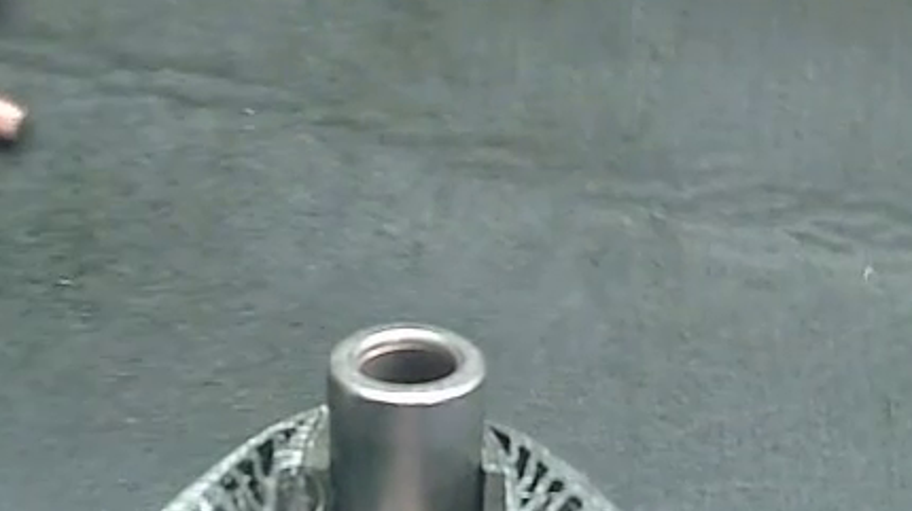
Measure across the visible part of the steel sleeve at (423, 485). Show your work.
Real span ≈ 1.9 cm
Opposite edges: (331, 485), (484, 485)
Apparent span = 484 - 331 = 153 px
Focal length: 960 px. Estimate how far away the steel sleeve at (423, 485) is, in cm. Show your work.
Distance from the camera = focal length × real span / apparent span = 960 × 1.9 / 153 = 11.9 cm
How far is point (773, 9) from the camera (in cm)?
29.7
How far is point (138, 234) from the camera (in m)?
0.239
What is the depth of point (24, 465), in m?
0.221
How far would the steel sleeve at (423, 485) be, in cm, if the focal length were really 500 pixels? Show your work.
Distance from the camera = focal length × real span / apparent span = 500 × 1.9 / 153 = 6.2 cm
